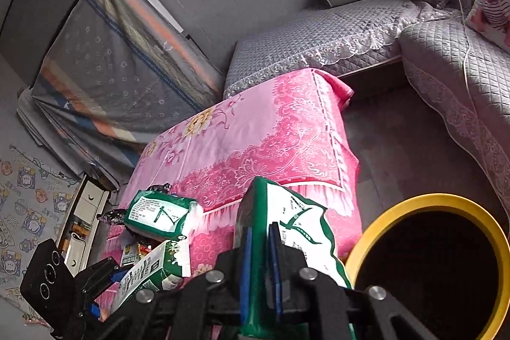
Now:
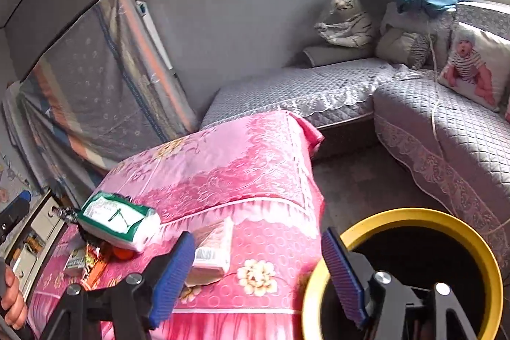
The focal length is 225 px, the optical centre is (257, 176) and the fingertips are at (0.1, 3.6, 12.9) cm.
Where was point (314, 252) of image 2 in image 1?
[350, 231]
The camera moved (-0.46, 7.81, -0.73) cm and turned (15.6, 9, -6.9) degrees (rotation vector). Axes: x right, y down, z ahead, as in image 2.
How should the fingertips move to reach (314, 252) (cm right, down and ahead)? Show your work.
In image 1: (350, 231)
Lens distortion: small
With the camera's turn undone = (350, 231) rotated by (-15.6, -9, 6.9) degrees = (308, 307)
Shift in y = 307 - 252 = 55 px
Pixels from centre = 307 - 176 = 131 px
Depth = (focal length × move down - pixels from centre × move ahead) / shift = (225 × 7.81 - 131 × (-0.73)) / 55 = (1757.25 - (-95.63)) / 55 = 1852.88 / 55 = 33.7 cm
Right of the camera ≈ 9.1 cm
Down from the camera ≈ 12.2 cm
Offset = (right, down, depth) - fingertips = (9.1, 12.2, 33.7) - (0.1, 3.6, 12.9) = (9.0, 8.6, 20.8) cm
If I closed now, would that point be between the fingertips? no
